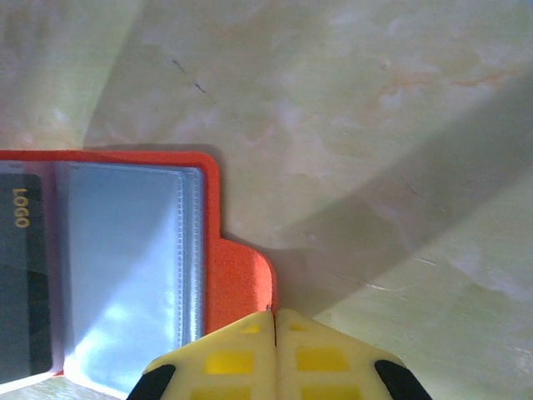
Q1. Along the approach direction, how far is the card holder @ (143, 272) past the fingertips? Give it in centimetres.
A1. 3.0 centimetres.

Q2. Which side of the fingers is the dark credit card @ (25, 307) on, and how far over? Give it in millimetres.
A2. Left by 100 millimetres.

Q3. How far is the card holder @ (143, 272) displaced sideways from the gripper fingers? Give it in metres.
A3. Left by 0.049 metres.

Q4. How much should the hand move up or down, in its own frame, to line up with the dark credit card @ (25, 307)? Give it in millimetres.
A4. Down by 21 millimetres.

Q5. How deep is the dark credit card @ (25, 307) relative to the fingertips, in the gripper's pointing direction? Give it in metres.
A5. 0.030 metres.

